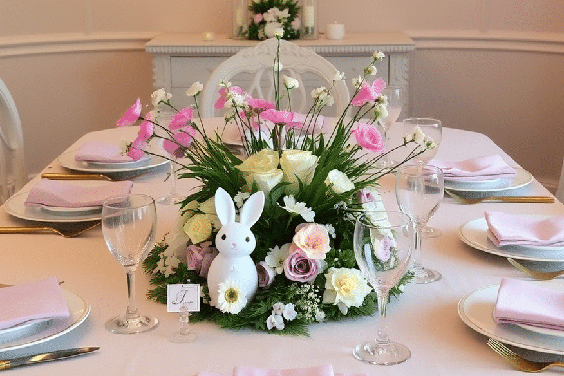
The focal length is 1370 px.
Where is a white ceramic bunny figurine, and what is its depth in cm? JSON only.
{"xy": [235, 244], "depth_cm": 176.8}
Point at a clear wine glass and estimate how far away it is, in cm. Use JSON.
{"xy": [383, 273], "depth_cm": 166.7}
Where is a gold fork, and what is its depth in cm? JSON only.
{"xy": [38, 229], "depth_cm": 221.5}
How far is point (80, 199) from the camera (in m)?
2.31
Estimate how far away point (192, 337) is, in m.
1.77
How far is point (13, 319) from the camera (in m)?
1.75
